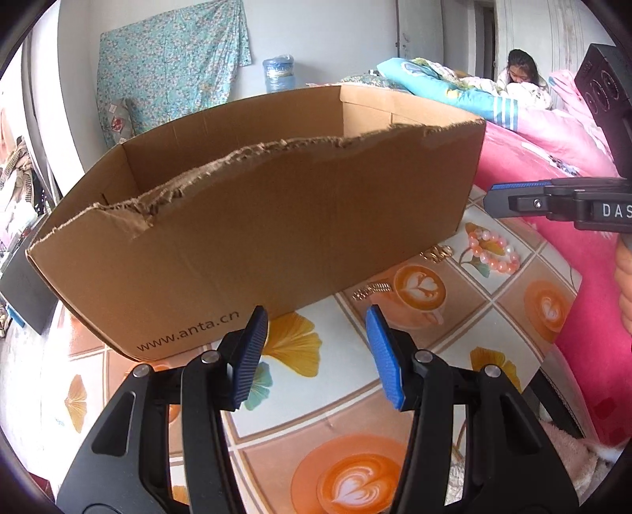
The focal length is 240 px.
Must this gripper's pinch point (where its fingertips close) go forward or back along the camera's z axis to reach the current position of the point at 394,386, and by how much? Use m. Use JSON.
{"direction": "back", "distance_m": 0.061}

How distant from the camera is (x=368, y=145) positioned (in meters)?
0.102

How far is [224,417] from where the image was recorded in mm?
108

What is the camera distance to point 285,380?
12.6 centimetres

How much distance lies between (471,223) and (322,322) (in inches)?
7.38

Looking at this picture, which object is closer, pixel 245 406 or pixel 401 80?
pixel 245 406

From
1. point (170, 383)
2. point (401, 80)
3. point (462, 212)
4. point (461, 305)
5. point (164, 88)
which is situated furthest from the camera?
point (164, 88)

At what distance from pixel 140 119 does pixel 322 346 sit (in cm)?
224.3

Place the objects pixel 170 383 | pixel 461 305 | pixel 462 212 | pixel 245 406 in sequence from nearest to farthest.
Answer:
pixel 170 383 < pixel 245 406 < pixel 461 305 < pixel 462 212

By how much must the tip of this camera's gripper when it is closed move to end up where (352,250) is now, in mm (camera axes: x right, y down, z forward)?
(21, -35, 17)

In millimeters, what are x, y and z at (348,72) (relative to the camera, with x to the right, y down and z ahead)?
(306, -1766, 1906)

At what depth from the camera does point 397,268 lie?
18.4 centimetres

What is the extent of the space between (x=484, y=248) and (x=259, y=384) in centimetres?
22.0

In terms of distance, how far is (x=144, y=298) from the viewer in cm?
9.9

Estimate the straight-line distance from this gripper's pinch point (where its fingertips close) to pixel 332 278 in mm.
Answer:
33

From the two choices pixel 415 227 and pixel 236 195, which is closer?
pixel 236 195

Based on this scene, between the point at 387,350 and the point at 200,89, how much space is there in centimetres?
221.4

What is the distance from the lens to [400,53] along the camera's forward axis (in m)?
1.868

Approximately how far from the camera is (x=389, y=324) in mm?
149

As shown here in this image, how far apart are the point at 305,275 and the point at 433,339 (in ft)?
0.303

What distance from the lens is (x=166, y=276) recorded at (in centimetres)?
9.8

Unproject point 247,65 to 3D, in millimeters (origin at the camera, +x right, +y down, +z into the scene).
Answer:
(-592, -1575, 1546)

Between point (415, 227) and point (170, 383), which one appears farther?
point (415, 227)

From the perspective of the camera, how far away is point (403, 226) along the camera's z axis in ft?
0.517

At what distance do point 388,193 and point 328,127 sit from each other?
0.754 feet

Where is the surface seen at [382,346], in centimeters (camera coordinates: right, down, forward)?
(2.6, 3.8, 8.9)

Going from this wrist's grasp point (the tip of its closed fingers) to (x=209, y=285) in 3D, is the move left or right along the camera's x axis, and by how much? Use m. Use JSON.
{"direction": "left", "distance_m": 0.055}
